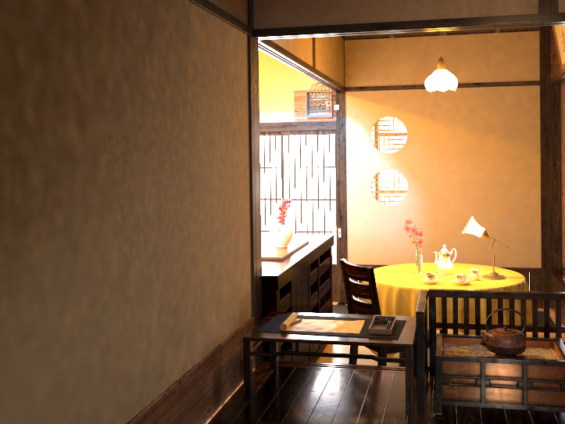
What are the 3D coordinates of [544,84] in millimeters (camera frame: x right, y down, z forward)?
(2852, -1390, 7412)

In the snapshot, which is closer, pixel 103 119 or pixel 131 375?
pixel 103 119

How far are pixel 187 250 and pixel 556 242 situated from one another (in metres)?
5.55

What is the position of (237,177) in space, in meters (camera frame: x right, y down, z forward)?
(-0.25, -0.19, 3.90)

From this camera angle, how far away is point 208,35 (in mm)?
3407

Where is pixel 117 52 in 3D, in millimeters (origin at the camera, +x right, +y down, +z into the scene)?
(-593, -575, 2473)

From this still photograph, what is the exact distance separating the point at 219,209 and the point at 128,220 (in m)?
1.06

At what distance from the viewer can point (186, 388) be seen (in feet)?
10.3

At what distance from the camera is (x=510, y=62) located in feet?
24.5

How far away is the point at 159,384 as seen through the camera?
288 centimetres

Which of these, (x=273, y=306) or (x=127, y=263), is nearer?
(x=127, y=263)

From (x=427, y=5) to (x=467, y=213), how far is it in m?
4.19

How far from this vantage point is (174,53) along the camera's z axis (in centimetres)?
299

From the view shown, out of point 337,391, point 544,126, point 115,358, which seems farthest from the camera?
point 544,126

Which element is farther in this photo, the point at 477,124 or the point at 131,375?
the point at 477,124

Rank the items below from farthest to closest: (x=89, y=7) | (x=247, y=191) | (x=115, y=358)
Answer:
(x=247, y=191) > (x=115, y=358) > (x=89, y=7)

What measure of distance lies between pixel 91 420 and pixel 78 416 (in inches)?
3.7

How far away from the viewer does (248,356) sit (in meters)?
3.68

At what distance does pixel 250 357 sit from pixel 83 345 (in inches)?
59.5

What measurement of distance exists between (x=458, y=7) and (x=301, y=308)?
2425 mm

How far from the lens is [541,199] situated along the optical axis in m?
7.52

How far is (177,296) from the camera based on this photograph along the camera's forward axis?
10.0 feet

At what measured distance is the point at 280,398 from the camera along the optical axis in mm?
3732
